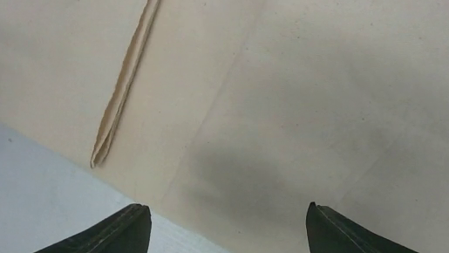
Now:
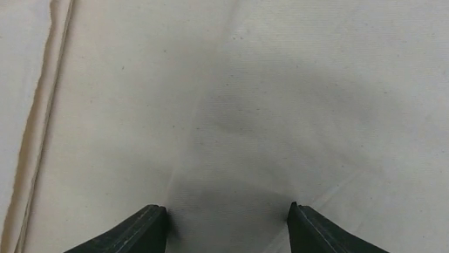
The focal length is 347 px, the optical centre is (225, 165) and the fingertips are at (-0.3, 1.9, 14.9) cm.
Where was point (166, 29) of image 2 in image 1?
out of view
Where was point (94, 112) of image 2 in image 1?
[178, 38]
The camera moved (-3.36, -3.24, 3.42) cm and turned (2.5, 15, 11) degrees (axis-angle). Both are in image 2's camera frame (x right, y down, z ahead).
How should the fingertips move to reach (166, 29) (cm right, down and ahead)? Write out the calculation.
Match in image 1: out of view, so can't triangulate
Depth by eye ≈ 16.0 cm
Right of the camera = (x - centre x) * depth / focal length = (166 - 225) * 16.0 / 347 = -2.7 cm
Down from the camera = (y - centre y) * depth / focal length = (29 - 165) * 16.0 / 347 = -6.3 cm
Offset = (right, down, depth) - fingertips = (-2.7, -6.3, 16.0) - (-0.3, 1.9, 14.9) = (-2.4, -8.2, 1.1) cm
Between the fingers? no
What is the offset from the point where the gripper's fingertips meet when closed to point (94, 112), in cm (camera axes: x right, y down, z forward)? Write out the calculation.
Match in image 1: (178, 38)
Lens distortion: small
Without the rotation = (178, 38) rotated by (-2.5, -15, -11) degrees = (57, 66)
Shift in y = 66 - 112 = -46 px
Pixels from centre = 66 - 165 = -99 px
Depth = (focal length * move down - pixels from centre * move ahead) / shift = (347 * (-3.24) - (-99) * 3.42) / (-46) = (-1124.28 - (-338.58)) / (-46) = -785.7 / (-46) = 17.1 cm
Right of the camera = (x - centre x) * depth / focal length = (94 - 225) * 17.1 / 347 = -6.5 cm
Down from the camera = (y - centre y) * depth / focal length = (112 - 165) * 17.1 / 347 = -2.6 cm
Offset = (right, down, depth) - fingertips = (-6.5, -2.6, 17.1) - (-0.3, 1.9, 14.9) = (-6.2, -4.5, 2.2) cm
Between the fingers? no
